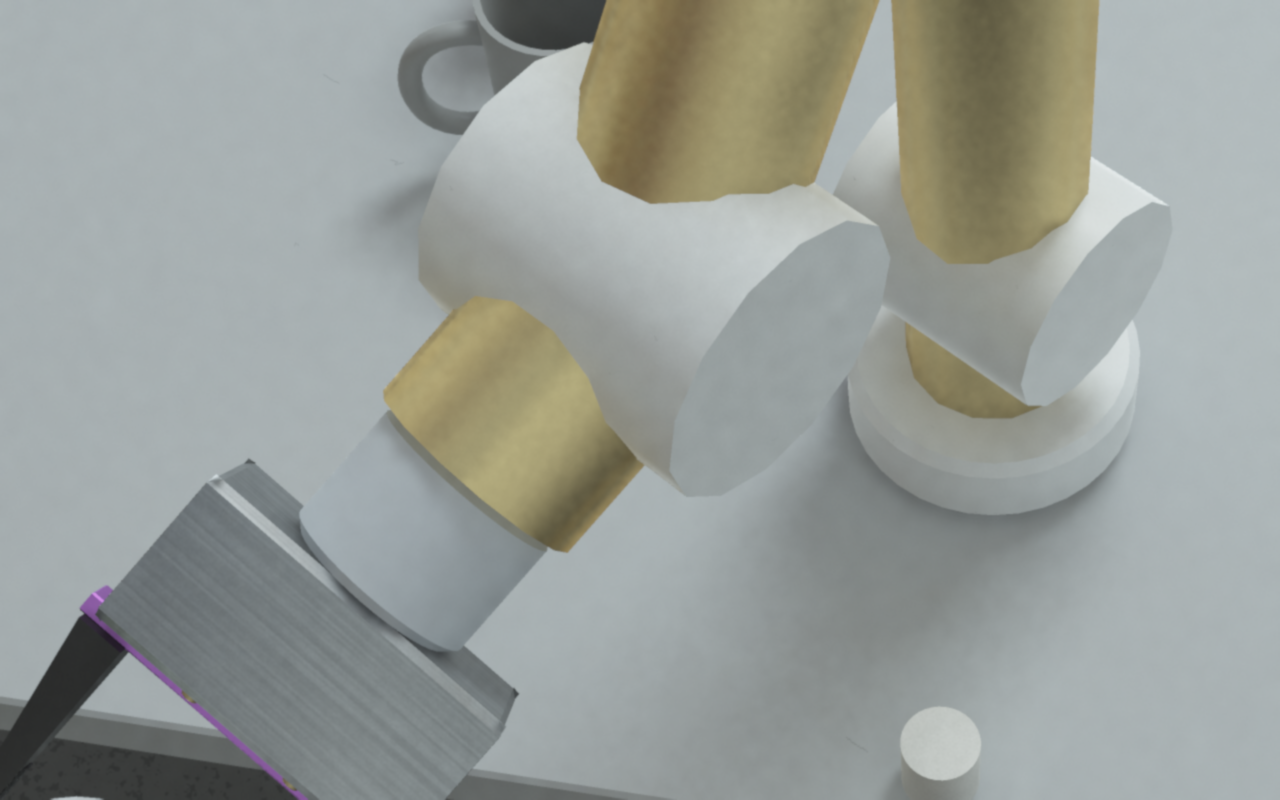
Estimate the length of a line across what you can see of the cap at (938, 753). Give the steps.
Actual size ≈ 2.7 cm
Edges: (901, 753), (980, 753)
Size in the image = 980 - 901 = 79 px
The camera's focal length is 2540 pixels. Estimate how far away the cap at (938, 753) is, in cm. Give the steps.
Depth = focal length × actual size / size in the image = 2540 × 2.7 / 79 = 86.8 cm
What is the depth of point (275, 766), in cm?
64.3
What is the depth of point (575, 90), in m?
0.638
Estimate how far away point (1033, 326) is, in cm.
83.9
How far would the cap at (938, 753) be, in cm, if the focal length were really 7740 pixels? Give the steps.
Depth = focal length × actual size / size in the image = 7740 × 2.7 / 79 = 264.5 cm
